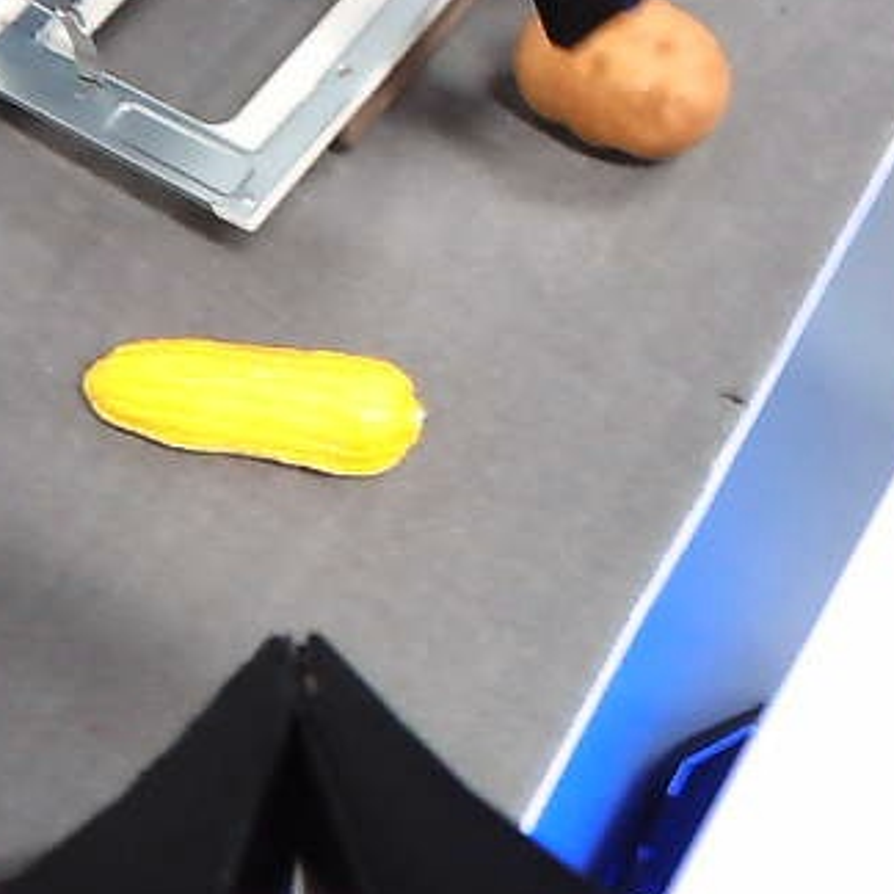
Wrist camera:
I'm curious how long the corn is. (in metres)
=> 0.137m
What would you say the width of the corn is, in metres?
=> 0.042m
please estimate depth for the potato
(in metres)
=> 0.512m
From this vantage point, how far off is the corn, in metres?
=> 0.470m
